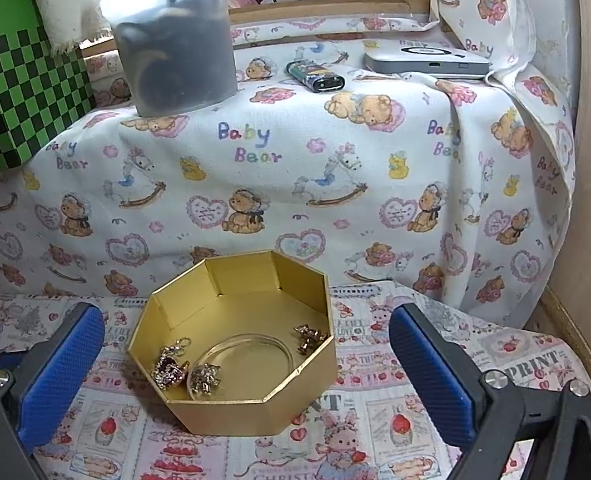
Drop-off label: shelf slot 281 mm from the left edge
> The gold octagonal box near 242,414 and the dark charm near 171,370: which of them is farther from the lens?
The dark charm is further away.
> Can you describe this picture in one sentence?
A gripper with blue pads is positioned around a gold octagonal box holding a ring-shaped band and small metallic trinkets, on a patterned cloth with a teddy bear print fabric behind it.
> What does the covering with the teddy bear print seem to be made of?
Printed fabric
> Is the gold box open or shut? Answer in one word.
Open
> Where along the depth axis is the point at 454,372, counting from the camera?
I'd say 3.0 in.
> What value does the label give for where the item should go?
The label gives 281 mm.
